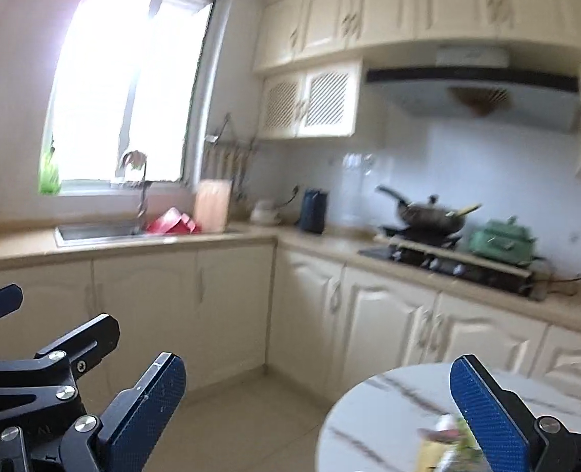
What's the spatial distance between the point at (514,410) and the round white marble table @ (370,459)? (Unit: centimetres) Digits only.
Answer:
34.6
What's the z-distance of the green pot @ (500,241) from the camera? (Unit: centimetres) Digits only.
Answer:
90.2
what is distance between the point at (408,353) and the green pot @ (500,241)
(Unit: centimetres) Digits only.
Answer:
52.6
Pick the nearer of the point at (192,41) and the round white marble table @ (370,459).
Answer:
round white marble table @ (370,459)
